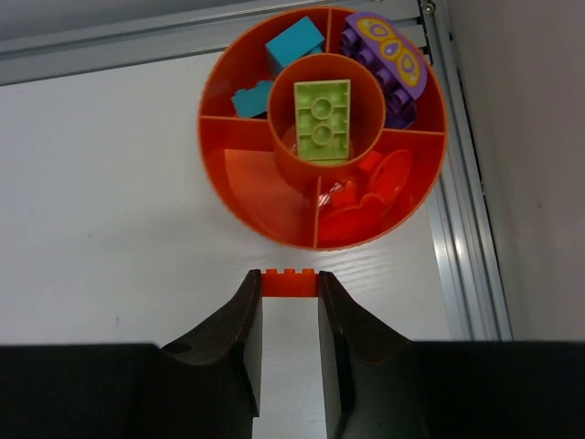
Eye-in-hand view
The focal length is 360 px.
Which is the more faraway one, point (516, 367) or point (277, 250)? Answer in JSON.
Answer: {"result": "point (277, 250)"}
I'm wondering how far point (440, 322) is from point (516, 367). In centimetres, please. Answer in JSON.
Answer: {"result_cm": 29.1}
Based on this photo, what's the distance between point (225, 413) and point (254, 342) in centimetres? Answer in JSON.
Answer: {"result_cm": 3.8}
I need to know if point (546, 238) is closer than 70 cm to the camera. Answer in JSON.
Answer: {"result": true}
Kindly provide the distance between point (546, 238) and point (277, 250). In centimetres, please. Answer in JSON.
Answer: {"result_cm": 20.5}
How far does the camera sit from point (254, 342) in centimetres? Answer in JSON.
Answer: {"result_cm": 9.9}
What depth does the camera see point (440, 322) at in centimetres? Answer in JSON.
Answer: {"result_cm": 29.8}
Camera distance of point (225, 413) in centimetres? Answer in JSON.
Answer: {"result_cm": 6.1}
